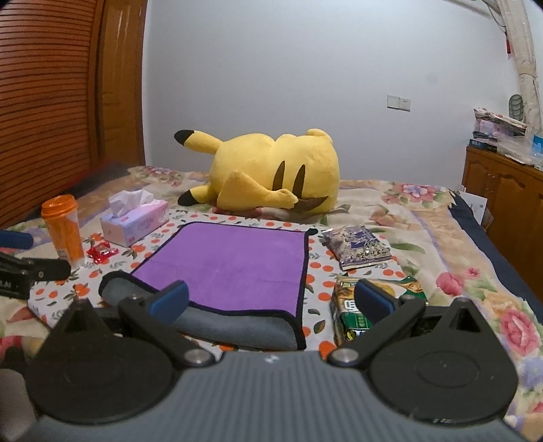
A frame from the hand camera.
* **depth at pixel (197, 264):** 44 centimeters.
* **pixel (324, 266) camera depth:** 46 centimeters.
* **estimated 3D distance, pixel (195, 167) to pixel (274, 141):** 134 centimeters.
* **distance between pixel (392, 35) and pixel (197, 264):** 186 centimeters.
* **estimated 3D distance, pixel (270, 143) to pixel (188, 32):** 160 centimeters.
